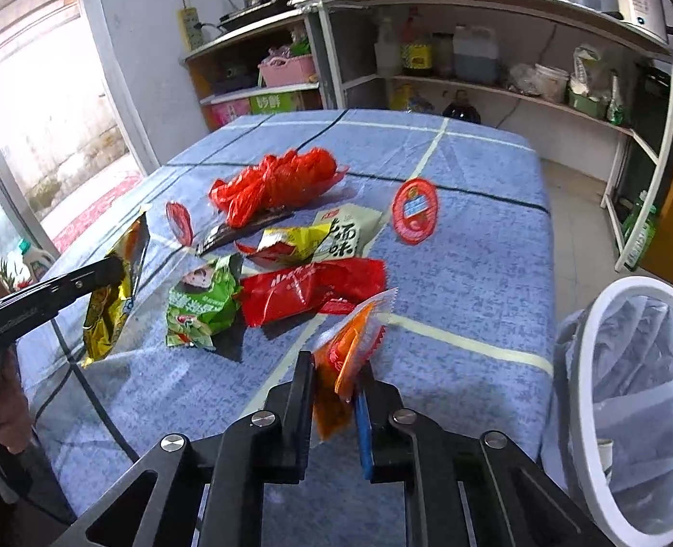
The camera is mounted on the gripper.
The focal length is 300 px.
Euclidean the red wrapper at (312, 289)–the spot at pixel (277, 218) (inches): 4.4
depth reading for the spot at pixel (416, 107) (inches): 38.9
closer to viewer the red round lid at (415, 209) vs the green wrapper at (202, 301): green wrapper
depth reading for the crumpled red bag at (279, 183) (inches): 9.4
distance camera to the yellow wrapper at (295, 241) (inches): 7.4
